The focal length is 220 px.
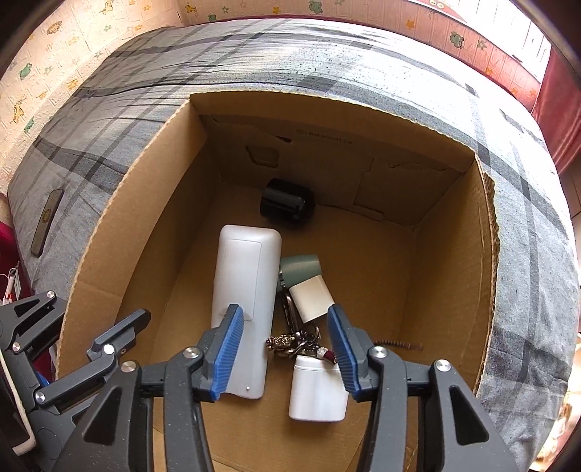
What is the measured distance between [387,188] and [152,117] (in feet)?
1.396

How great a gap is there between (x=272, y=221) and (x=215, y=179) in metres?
0.074

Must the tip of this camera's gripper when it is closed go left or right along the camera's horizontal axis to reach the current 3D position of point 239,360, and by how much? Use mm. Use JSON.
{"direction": "left", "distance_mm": 35}

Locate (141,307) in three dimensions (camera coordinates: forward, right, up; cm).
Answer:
(15.0, -11.8, -4.5)

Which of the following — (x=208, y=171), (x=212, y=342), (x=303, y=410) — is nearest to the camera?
(x=212, y=342)

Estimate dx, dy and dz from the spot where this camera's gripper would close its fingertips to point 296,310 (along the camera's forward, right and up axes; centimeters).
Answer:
(3.3, 0.6, -0.7)

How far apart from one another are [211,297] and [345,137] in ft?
0.550

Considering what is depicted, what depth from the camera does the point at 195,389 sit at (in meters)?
0.063

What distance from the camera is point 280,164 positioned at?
181 mm

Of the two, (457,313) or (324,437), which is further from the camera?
(324,437)

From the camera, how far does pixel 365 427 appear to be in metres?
0.138

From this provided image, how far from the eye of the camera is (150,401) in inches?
2.41

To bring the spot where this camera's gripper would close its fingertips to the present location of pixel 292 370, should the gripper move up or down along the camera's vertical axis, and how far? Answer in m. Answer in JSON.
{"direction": "down", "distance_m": 0.059}

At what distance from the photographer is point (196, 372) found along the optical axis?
7.0 centimetres

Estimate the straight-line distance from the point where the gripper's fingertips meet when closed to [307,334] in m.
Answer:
0.039

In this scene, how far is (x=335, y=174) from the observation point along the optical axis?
6.73 inches

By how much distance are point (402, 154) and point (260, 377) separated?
188mm

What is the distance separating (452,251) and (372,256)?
80 millimetres

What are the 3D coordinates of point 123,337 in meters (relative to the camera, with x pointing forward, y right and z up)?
(0.111, -0.108, -0.057)

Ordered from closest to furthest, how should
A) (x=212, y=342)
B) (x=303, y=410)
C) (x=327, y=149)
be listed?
(x=212, y=342), (x=303, y=410), (x=327, y=149)

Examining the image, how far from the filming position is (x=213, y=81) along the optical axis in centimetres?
34.0

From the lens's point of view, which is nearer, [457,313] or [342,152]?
[457,313]

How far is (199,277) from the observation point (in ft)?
0.638

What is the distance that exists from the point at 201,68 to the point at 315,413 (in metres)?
0.661

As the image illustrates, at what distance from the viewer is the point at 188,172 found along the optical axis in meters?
0.163

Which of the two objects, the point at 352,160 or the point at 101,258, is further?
the point at 352,160

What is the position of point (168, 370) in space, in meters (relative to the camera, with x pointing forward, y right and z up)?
(0.064, -0.042, -0.043)
